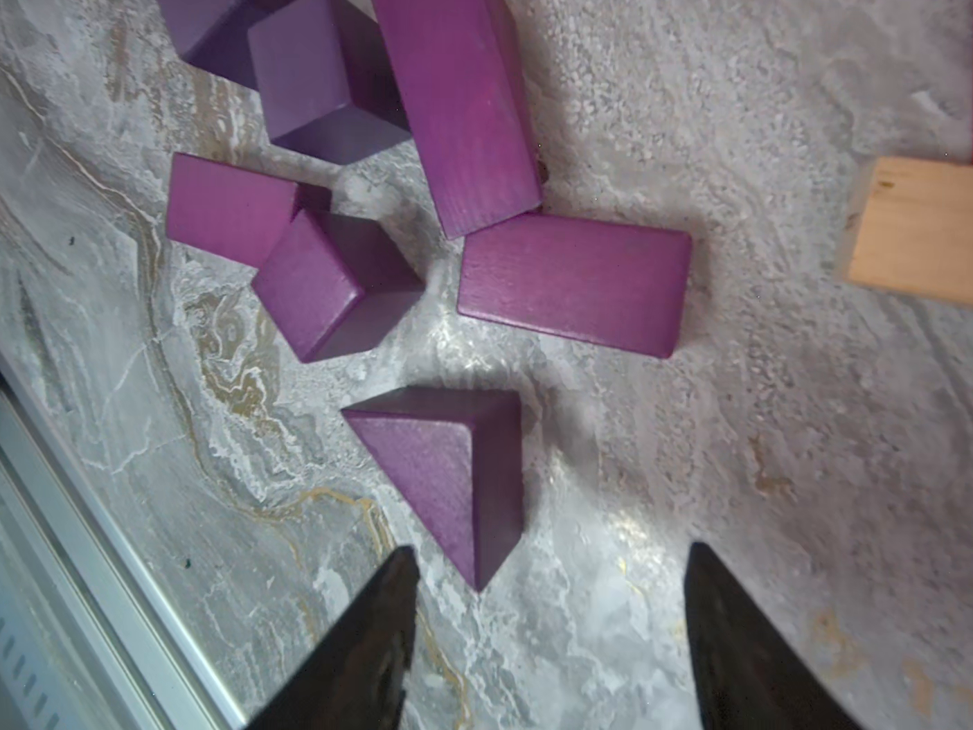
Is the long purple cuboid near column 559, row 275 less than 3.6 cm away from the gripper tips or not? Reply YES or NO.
NO.
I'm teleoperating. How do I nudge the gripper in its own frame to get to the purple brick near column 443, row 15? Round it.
Approximately 3 cm to the left, 10 cm up and 7 cm forward.
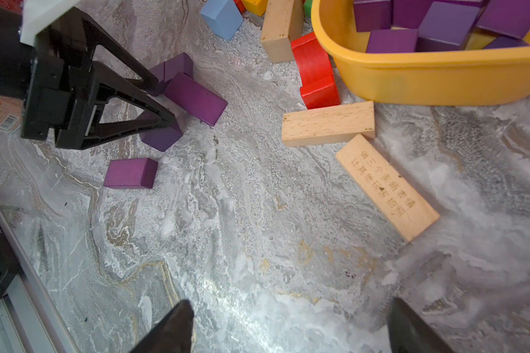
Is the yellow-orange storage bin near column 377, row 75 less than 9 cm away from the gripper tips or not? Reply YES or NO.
NO.
